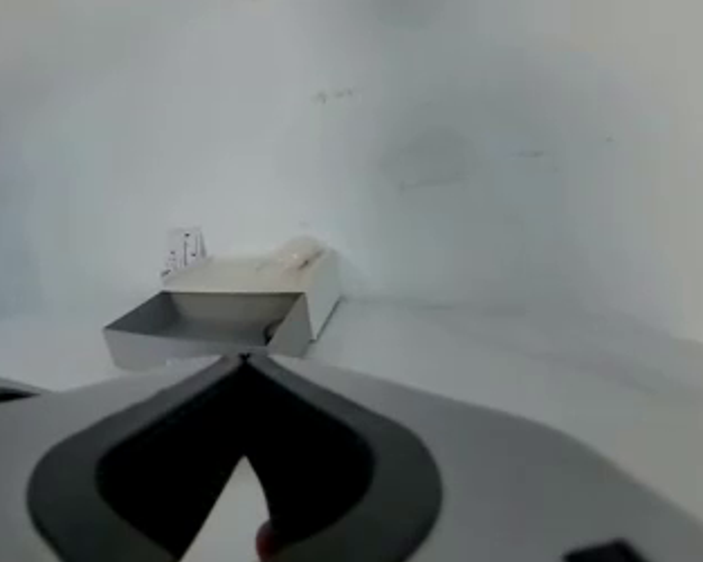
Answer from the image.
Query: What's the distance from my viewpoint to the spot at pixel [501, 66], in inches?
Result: About 15.7 in from the camera.
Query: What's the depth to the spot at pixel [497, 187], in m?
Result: 0.458 m, roughly.
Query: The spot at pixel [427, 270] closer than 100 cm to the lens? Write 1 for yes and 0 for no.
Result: 1
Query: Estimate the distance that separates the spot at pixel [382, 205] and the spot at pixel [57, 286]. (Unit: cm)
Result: I'd say 92.3 cm.
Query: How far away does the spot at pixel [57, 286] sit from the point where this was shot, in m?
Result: The spot at pixel [57, 286] sits about 0.754 m away.
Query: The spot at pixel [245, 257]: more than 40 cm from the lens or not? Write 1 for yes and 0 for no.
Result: 1
